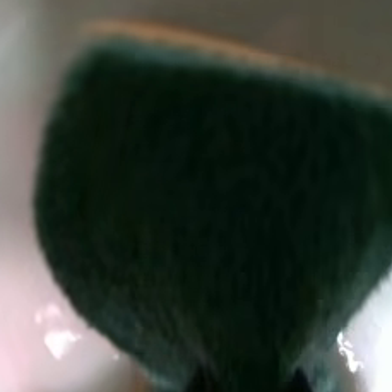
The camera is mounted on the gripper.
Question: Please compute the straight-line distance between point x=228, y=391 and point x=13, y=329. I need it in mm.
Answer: 50 mm

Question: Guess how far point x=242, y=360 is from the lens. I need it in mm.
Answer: 88 mm

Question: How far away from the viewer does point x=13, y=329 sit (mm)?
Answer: 115 mm

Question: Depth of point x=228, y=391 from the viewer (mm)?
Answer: 88 mm

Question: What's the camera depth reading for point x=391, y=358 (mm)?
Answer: 112 mm

